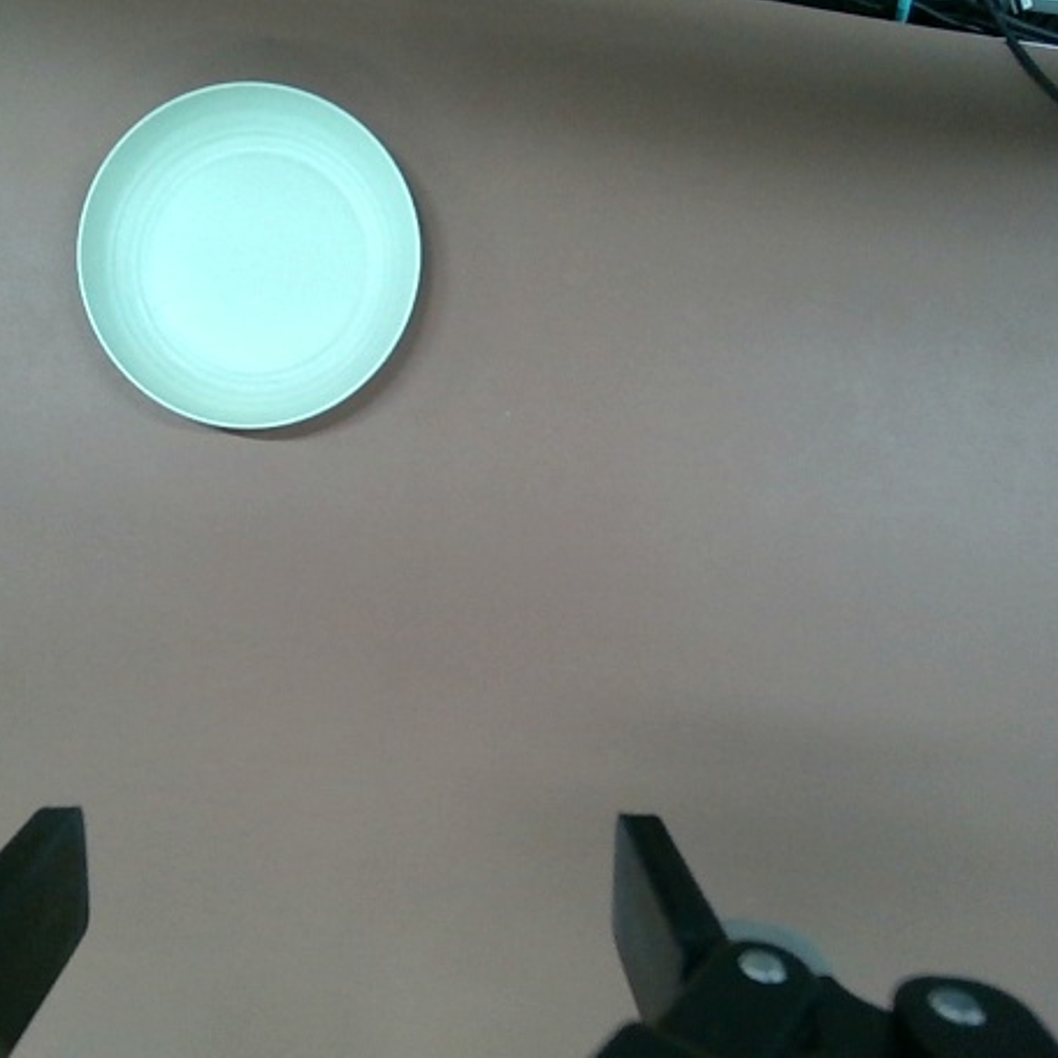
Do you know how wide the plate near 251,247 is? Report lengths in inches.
The width of the plate near 251,247 is 8.9 inches.

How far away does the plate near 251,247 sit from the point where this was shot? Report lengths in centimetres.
From the viewpoint of this photo, the plate near 251,247 is 60.7 centimetres away.

